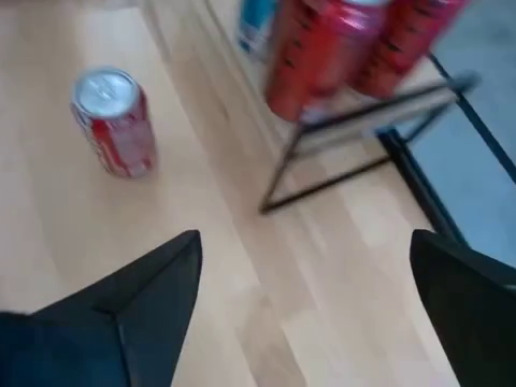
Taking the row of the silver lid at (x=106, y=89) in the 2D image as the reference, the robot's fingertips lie below it.
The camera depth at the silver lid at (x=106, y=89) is 29.9 cm.
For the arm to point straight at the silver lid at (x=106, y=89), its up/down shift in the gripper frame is 3.5 cm up.
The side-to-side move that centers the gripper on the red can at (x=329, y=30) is 2.1 cm right.
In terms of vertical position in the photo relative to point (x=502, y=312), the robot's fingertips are further up.
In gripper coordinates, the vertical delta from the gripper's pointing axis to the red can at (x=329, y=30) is 7.4 cm up.
